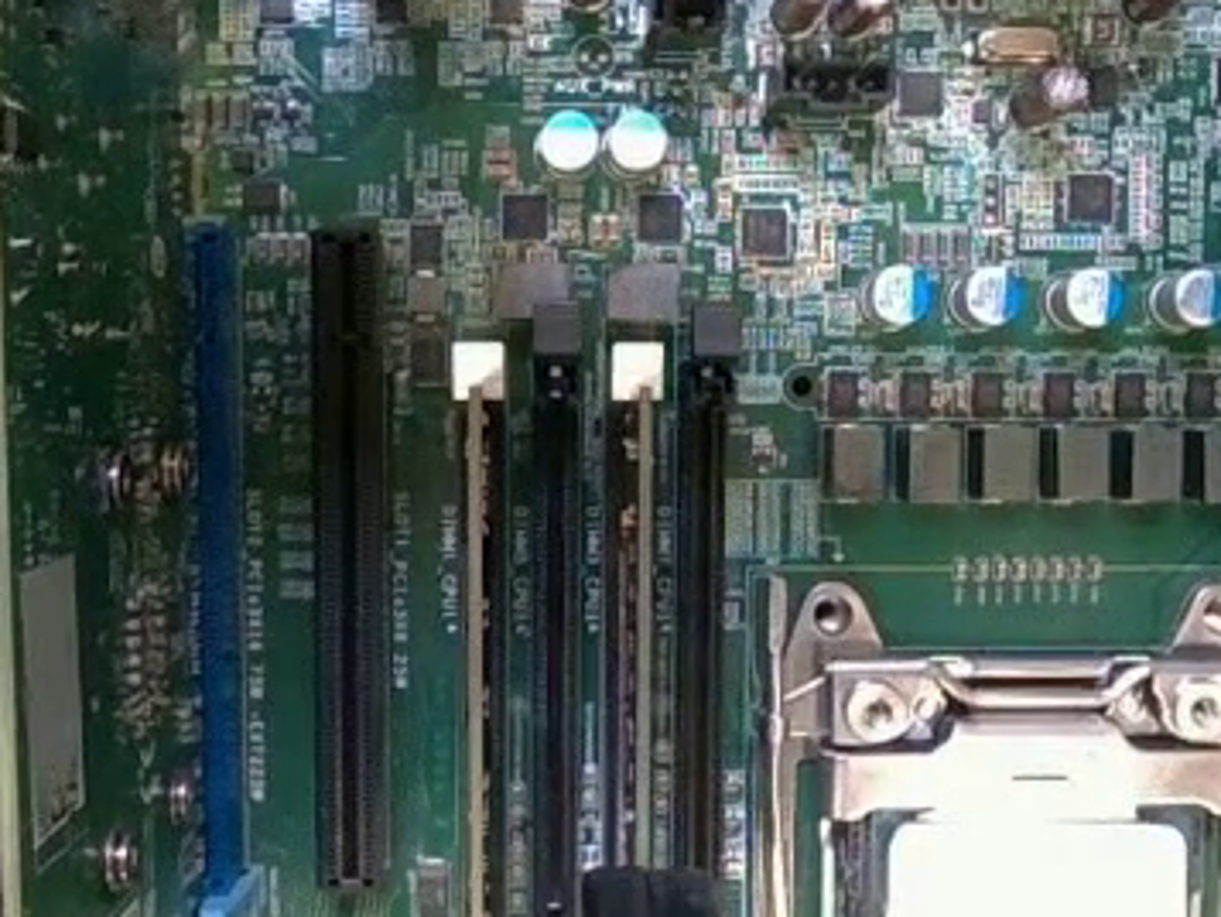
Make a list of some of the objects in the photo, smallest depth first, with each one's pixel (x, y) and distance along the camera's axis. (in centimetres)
1. black PCIe slot: [706, 384], 17.8 cm
2. blue silver capacitor: [979, 299], 18.1 cm
3. blue silver capacitor: [1085, 299], 18.2 cm
4. blue PCIe slot: [213, 251], 18.2 cm
5. black PCIe slot: [347, 265], 18.2 cm

